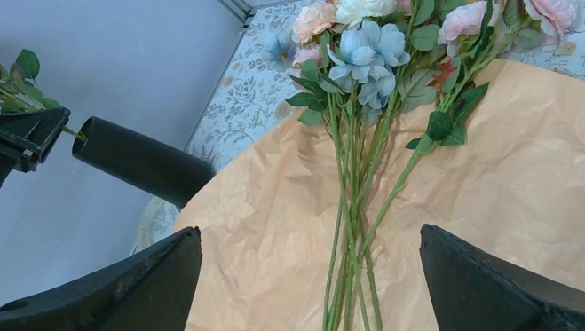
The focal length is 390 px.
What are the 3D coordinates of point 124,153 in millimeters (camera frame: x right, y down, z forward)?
(-260, -17, 610)

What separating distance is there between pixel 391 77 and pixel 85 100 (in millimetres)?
614

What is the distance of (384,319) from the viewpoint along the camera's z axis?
39.5cm

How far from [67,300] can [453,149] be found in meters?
0.40

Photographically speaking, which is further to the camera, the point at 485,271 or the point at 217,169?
the point at 217,169

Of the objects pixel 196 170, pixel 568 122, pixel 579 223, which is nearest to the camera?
pixel 579 223

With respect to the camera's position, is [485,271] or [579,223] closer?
[485,271]

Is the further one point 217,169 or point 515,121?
point 217,169

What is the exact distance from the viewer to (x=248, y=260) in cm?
53.5

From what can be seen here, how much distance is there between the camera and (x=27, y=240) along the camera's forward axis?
2.475ft

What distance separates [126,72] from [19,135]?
33.5 centimetres

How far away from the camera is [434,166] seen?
419mm

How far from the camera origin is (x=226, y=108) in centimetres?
79.1

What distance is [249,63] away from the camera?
31.75 inches

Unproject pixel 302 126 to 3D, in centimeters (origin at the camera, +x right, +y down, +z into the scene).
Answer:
(1.6, -5.8, 58.5)

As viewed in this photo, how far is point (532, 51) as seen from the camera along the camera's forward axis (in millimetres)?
414

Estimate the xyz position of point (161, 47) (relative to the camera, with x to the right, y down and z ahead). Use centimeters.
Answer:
(-28.2, -25.4, 85.4)

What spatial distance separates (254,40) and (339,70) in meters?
0.44

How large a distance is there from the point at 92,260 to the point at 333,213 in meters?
0.62

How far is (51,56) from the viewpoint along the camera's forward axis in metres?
0.73

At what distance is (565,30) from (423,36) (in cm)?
14.8

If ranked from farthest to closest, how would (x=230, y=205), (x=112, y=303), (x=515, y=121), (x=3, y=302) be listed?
(x=3, y=302) → (x=230, y=205) → (x=515, y=121) → (x=112, y=303)

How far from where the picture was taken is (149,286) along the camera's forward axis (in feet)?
0.33
